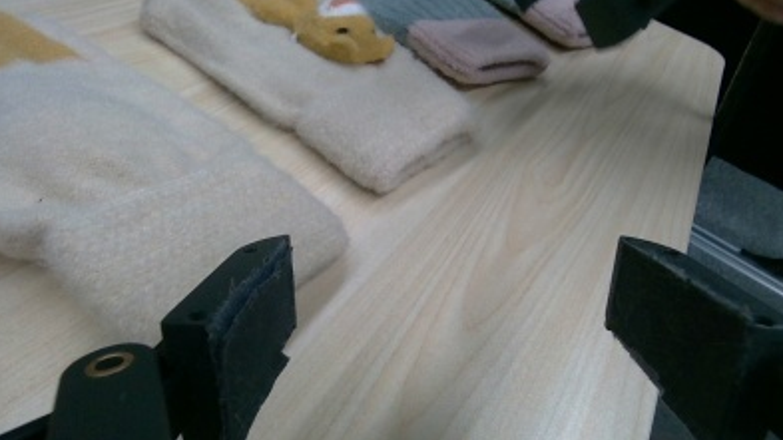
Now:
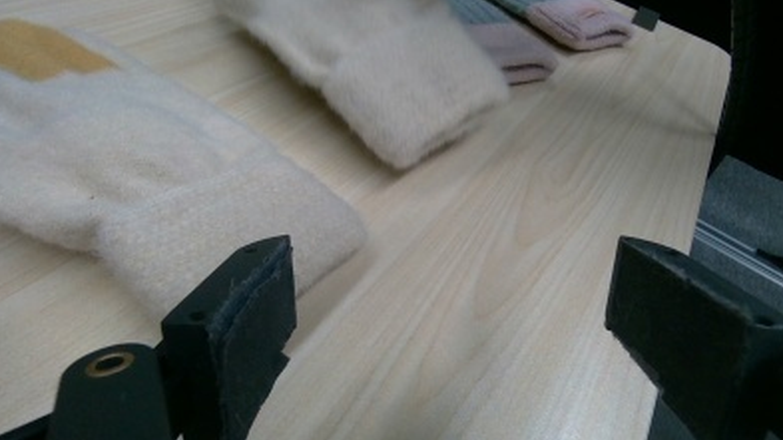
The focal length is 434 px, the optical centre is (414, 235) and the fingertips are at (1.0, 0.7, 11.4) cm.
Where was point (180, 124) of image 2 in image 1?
[145, 119]
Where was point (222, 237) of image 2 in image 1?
[187, 245]
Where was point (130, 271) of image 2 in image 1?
[80, 284]
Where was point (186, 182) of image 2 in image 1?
[149, 183]
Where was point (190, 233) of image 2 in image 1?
[151, 240]
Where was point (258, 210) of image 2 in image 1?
[229, 214]
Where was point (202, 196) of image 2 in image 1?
[166, 198]
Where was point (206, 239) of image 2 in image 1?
[169, 247]
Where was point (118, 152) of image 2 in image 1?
[71, 149]
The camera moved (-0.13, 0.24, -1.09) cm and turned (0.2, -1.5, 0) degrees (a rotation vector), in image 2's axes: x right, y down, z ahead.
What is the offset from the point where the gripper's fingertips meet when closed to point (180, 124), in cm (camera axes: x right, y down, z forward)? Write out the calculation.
Match in image 1: (145, 119)
Lens distortion: small
Without the rotation = (145, 119) rotated by (-0.2, 1.5, 0) degrees = (161, 122)
Parallax in x = 161 - 180 = -19 px
Pixels from centre = 161 - 414 = -253 px
Depth = (focal length * move right - pixels from centre * move ahead) / parallax = (434 * (-0.13) - (-253) * (-1.09)) / (-19) = (-56.42 - 275.77) / (-19) = -332.19 / (-19) = 17.5 cm
Right of the camera = (x - centre x) * depth / focal length = (180 - 414) * 17.5 / 434 = -9.4 cm
Down from the camera = (y - centre y) * depth / focal length = (124 - 235) * 17.5 / 434 = -4.5 cm
Offset = (right, down, depth) - fingertips = (-9.4, -4.5, 17.5) - (1.0, 0.7, 11.4) = (-10.4, -5.2, 6.1) cm
Between the fingers? no
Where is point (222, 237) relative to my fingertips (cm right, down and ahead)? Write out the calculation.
Match in image 1: (187, 245)
Lens distortion: small
Without the rotation = (187, 245) rotated by (-0.2, 1.5, 0) degrees = (201, 246)
Parallax in x = 201 - 222 = -21 px
Pixels from centre = 201 - 414 = -213 px
Depth = (focal length * move right - pixels from centre * move ahead) / parallax = (434 * (-0.13) - (-213) * (-1.09)) / (-21) = (-56.42 - 232.17) / (-21) = -288.59 / (-21) = 13.7 cm
Right of the camera = (x - centre x) * depth / focal length = (222 - 414) * 13.7 / 434 = -6.1 cm
Down from the camera = (y - centre y) * depth / focal length = (237 - 235) * 13.7 / 434 = 0.1 cm
Offset = (right, down, depth) - fingertips = (-6.1, 0.1, 13.7) - (1.0, 0.7, 11.4) = (-7.1, -0.6, 2.3) cm
Between the fingers? no
